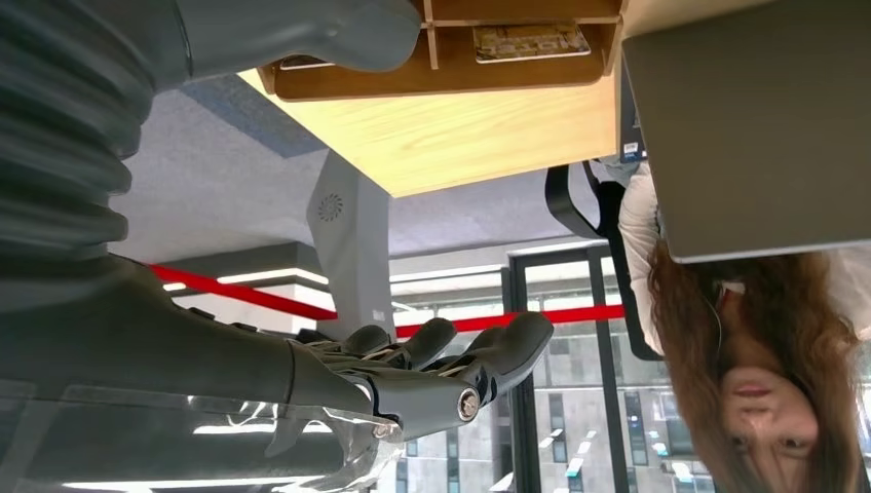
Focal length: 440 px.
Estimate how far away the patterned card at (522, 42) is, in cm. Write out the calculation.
Real size: about 5.6 cm
Edge pixels: (474, 45), (586, 40)
Apparent size = sqrt((586 - 474)^2 + (45 - 40)^2) = 112 px
Distance = focal length * real size / apparent size = 440 * 5.6 / 112 = 22.0 cm
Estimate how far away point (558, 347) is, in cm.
394.8
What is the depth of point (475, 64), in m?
0.259
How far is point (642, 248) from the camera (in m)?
0.923
